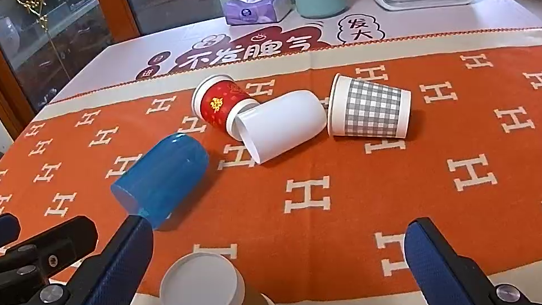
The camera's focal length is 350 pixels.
Sliding a ruler held flat across the picture from its top edge downward, which of the blue plastic cup near (163,181) or the grey checked cup near (371,108) does the ruler reach first?
the grey checked cup
Tallying items from right to left across the image, does the blue plastic cup near (163,181) get tallied before the white cup near (281,125)?
no
As the camera sees it, on which side, left or right, is the grey checked cup near (371,108) free to be touched without a sideways swipe also catching the blue plastic cup near (163,181)?
right
To wedge a folded napkin into the gap between the grey checked cup near (371,108) and the white cup near (281,125), which side of the white cup near (281,125) should it go against, from the camera's view: right or left?
right
If a waterline drawn on the image rose steadily from its bottom edge, which of the blue plastic cup near (163,181) or the red cup near (220,105) would it reach last?
the red cup
